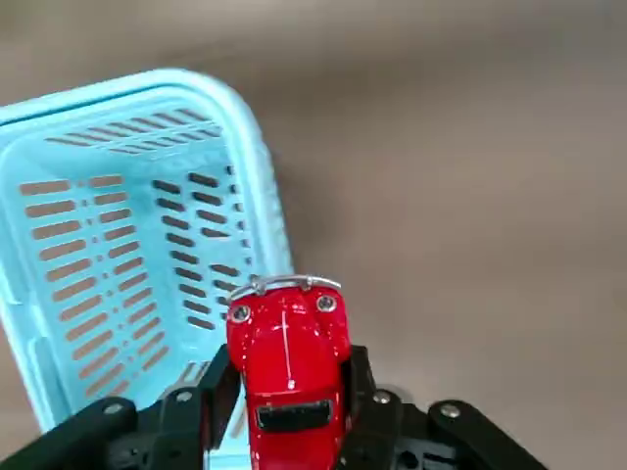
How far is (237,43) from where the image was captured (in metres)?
0.404

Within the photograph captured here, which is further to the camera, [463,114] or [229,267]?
[229,267]

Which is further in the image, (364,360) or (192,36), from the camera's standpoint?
(192,36)

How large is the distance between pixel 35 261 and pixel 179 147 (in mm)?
179

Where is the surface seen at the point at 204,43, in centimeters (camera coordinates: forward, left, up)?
(40.8, 12.0, 21.3)

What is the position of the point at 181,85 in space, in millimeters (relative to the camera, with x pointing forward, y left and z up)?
(243, 86, 100)

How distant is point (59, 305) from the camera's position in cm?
33.1

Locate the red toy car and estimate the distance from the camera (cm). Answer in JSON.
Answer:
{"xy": [289, 431], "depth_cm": 12.5}

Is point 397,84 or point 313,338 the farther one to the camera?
point 397,84

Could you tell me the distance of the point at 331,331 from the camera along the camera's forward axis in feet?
0.441

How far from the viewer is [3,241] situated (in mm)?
294

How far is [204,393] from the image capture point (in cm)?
11.2

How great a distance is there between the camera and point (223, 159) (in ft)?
1.409

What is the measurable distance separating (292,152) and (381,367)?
0.907 ft

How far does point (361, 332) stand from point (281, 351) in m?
0.343

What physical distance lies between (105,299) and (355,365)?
13.29 inches

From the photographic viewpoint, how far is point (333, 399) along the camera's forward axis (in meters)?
0.126

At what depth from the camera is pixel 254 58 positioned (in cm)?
40.5
